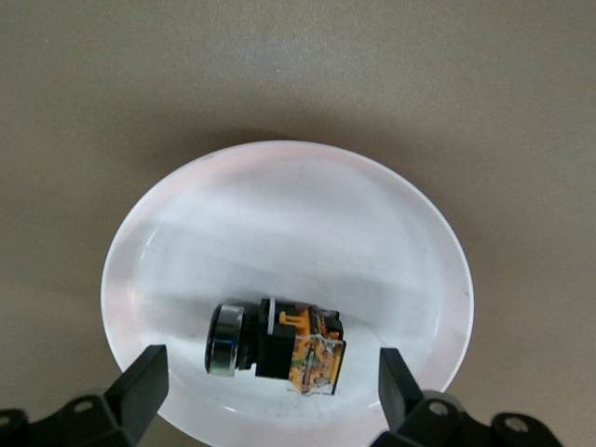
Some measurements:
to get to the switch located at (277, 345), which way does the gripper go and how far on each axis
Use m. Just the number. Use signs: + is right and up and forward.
0.000, 0.001, 0.008
